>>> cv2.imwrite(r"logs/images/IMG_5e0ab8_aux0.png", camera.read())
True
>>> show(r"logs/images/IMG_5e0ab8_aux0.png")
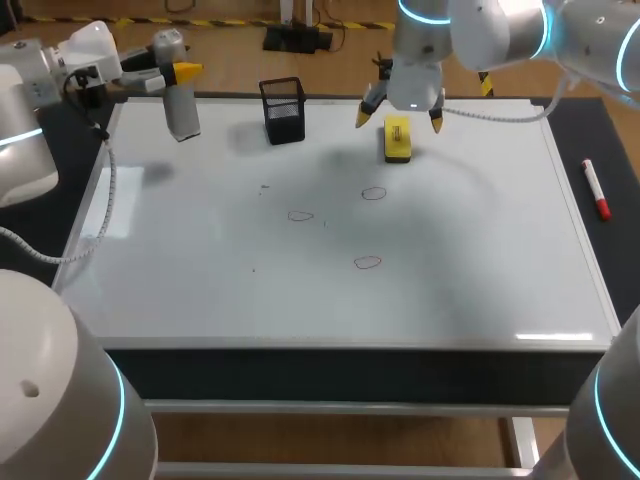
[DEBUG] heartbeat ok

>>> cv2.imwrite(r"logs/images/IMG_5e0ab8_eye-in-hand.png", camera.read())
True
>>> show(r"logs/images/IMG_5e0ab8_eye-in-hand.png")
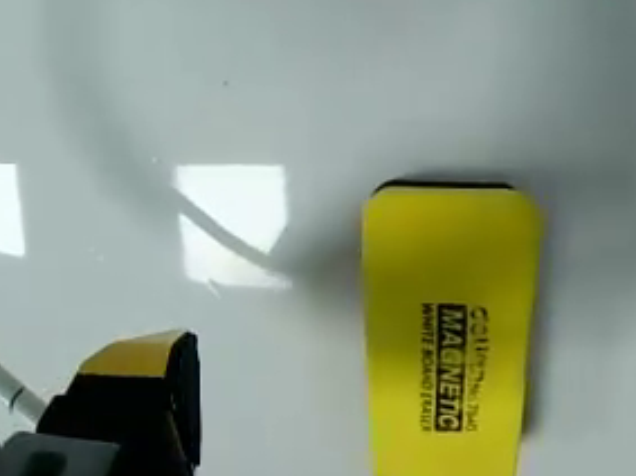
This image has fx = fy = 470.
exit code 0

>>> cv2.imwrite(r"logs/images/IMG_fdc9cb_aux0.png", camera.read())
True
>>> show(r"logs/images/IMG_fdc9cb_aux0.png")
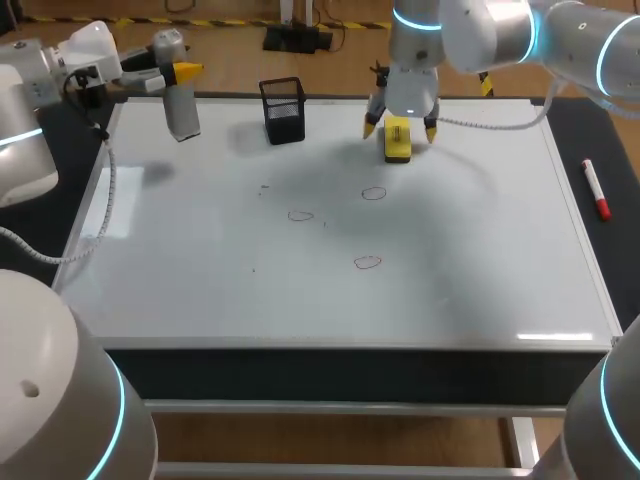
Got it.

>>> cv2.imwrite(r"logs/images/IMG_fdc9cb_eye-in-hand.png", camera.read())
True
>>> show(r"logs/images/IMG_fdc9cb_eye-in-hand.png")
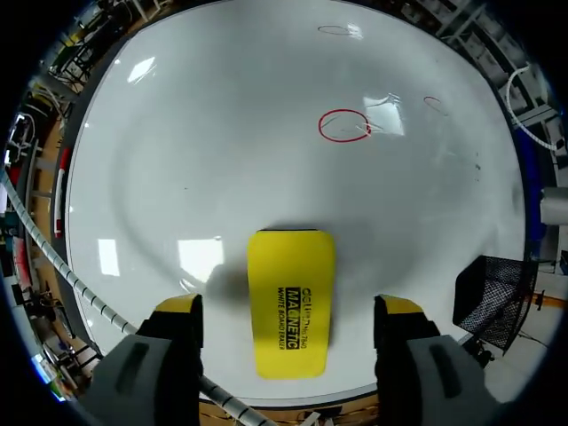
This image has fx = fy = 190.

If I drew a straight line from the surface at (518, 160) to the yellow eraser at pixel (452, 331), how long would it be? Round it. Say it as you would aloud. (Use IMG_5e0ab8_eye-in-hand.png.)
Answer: six centimetres
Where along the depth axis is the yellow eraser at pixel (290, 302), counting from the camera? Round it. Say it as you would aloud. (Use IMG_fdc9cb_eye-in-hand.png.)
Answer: ten centimetres
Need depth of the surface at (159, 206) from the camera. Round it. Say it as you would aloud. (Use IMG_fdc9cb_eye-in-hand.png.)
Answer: twelve centimetres
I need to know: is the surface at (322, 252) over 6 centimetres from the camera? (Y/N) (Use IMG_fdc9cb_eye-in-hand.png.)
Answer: Y
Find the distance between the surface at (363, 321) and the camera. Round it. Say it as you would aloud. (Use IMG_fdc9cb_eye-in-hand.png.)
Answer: thirteen centimetres
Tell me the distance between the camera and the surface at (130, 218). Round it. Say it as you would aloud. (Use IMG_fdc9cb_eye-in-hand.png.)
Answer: twelve centimetres
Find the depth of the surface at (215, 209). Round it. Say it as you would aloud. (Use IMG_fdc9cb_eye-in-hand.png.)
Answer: twelve centimetres
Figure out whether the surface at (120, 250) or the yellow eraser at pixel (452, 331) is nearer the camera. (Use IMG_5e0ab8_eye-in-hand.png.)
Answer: the yellow eraser at pixel (452, 331)
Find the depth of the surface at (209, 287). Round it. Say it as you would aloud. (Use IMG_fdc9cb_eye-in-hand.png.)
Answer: twelve centimetres
